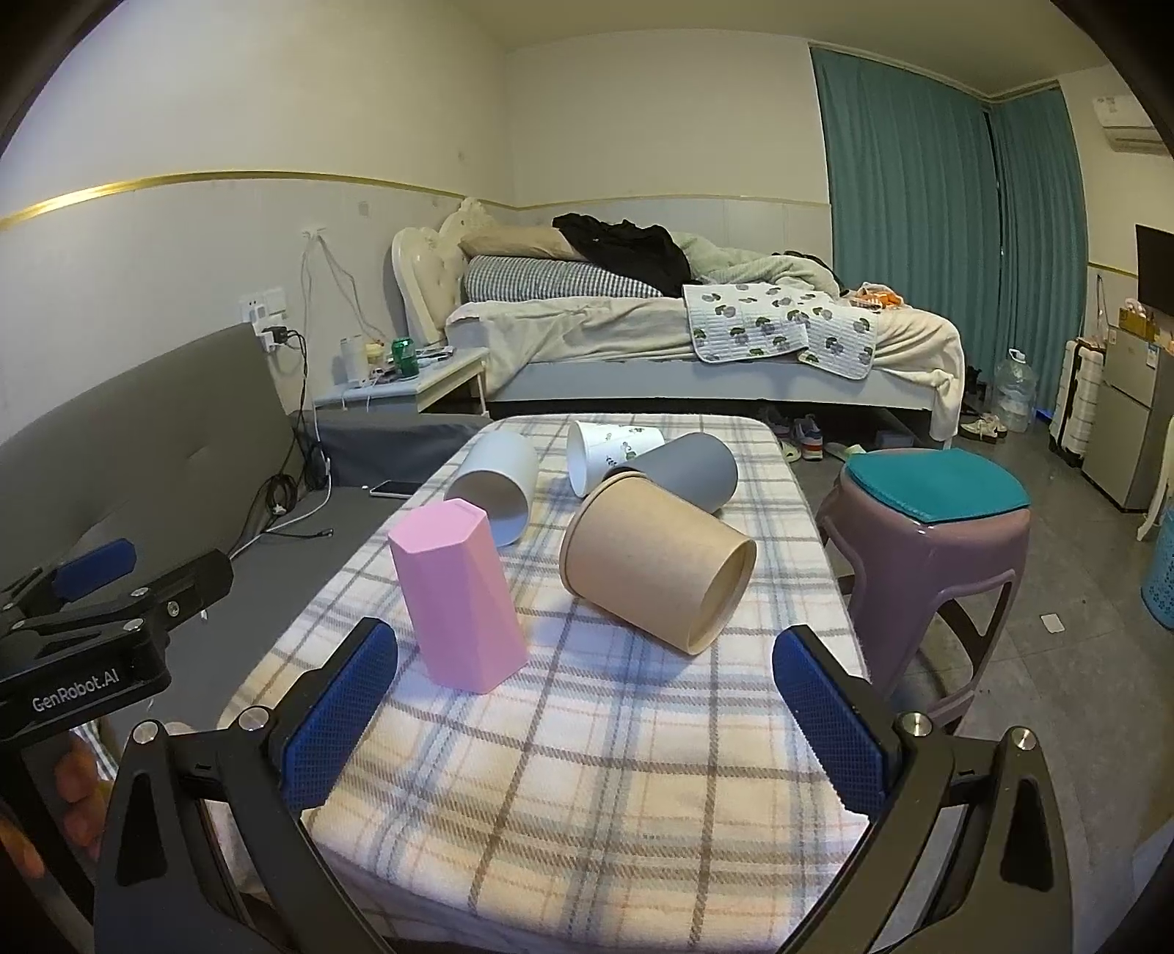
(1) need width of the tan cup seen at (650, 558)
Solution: 76 millimeters
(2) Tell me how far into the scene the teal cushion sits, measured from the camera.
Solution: 475 millimeters
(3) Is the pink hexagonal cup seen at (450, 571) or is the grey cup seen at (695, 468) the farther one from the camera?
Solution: the grey cup
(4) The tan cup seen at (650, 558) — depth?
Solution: 233 millimeters
